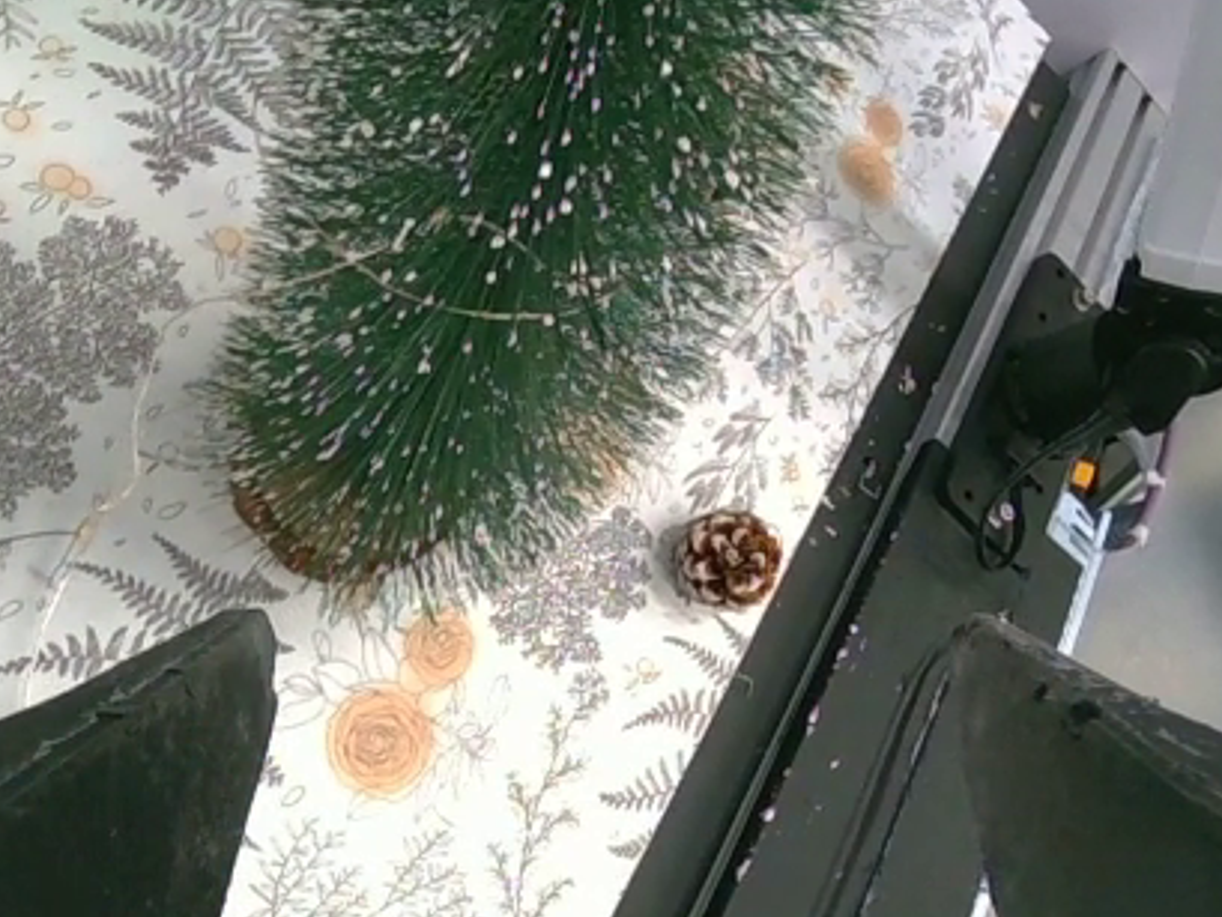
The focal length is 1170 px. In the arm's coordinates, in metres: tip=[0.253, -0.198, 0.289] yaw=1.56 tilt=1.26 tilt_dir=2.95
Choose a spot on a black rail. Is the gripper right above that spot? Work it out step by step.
Black rail: at (855, 754)
Going straight down, the gripper lands at: (179, 802)
Gap right in the image ≈ 0.288 m
Gap up in the image ≈ 0.038 m
Image right, in the arm's axes = (cos(yaw), sin(yaw)) = (cos(1.56), sin(1.56)) = (0.011, 1.000)
Image up, in the arm's axes = (-sin(yaw), cos(yaw)) = (-1.000, 0.011)
Move = gap right × image right + gap up × image up = 0.288 × (0.011, 1.000) + 0.038 × (-1.000, 0.011) = (-0.035, 0.288) m
Target = tip + move = (0.253, -0.198) + (-0.035, 0.288) = (0.218, 0.090) m
Length of the move = √((-0.035)² + 0.288²) = 0.290 m
Lined up (within 0.02 m)? 0.290 ≥ 0.02, so no
